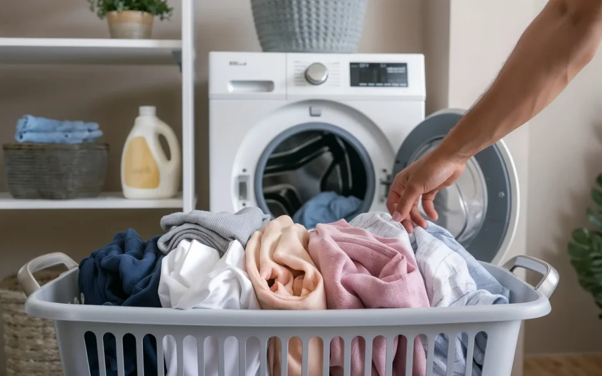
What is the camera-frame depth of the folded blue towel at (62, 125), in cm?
156.9
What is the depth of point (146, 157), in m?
1.62
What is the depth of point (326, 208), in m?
1.59
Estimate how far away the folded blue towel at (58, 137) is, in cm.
155.8
